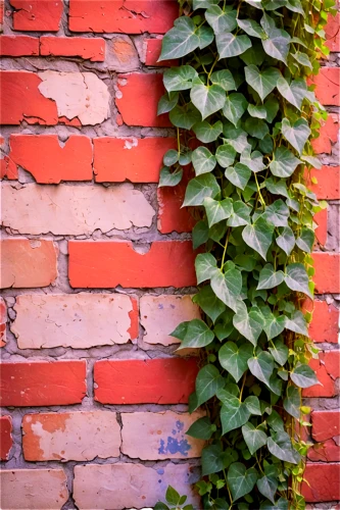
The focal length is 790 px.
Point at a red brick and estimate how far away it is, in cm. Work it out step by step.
Pixel: (131, 264)
Edge pixels: (68, 262), (193, 265)
Size in pixels = √((193 − 68)² + (265 − 262)²) = 125 px
True size ≈ 21.0 cm
Distance from the camera = focal length × true size ÷ size in pixels = 790 × 21.0 ÷ 125 = 132.7 cm
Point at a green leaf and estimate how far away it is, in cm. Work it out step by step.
Pixel: (180, 40)
Edge pixels: (160, 60), (192, 20)
Size in pixels = √((192 − 160)² + (60 − 20)²) = 51 px
True size ≈ 8.3 cm
Distance from the camera = focal length × true size ÷ size in pixels = 790 × 8.3 ÷ 51 = 128.6 cm
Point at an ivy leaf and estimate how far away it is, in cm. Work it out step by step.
Pixel: (248, 322)
Edge pixels: (239, 302), (256, 343)
Size in pixels = √((256 − 239)² + (343 − 302)²) = 44 px
True size ≈ 7.3 cm
Distance from the camera = focal length × true size ÷ size in pixels = 790 × 7.3 ÷ 44 = 131.1 cm
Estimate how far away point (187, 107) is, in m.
1.31
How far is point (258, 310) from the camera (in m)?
1.30
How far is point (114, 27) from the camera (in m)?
1.32
